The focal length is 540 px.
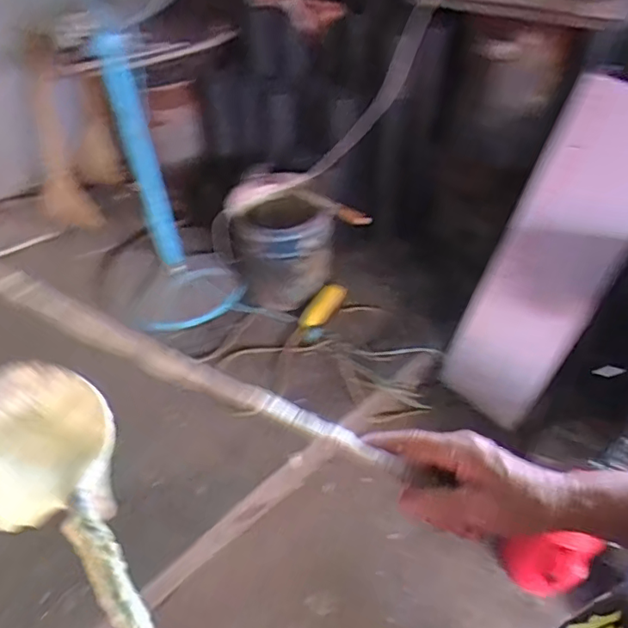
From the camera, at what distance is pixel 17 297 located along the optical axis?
329 mm

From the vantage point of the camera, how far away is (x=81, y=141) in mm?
1913

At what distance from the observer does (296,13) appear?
149.6 centimetres

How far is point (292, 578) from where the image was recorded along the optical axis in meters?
1.255

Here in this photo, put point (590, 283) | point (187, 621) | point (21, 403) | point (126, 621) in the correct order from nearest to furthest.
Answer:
point (126, 621), point (21, 403), point (187, 621), point (590, 283)

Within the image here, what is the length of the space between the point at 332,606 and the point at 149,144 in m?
1.254

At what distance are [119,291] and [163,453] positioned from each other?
1.008 meters

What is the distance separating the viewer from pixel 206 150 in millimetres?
1758

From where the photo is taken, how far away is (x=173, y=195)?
1.932 m

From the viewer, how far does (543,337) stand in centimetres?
146.2

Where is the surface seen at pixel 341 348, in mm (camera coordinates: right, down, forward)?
(79, 98, 1528)

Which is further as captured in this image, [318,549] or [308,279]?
[308,279]

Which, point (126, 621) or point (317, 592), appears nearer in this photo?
point (126, 621)

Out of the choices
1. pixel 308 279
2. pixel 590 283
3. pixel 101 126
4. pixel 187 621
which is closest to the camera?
pixel 187 621

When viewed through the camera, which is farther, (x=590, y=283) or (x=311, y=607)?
(x=590, y=283)

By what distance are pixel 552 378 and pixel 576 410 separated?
13.0 centimetres

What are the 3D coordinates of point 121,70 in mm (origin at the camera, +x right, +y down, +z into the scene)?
(-477, -605, 1347)

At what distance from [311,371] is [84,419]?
3.828 ft

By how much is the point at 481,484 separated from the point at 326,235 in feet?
4.013

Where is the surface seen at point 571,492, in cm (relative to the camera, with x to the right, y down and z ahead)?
(16.8, 11.7, 35.5)

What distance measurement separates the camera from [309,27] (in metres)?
1.514

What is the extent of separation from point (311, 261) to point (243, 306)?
298 mm

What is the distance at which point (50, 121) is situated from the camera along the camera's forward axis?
1.876 meters
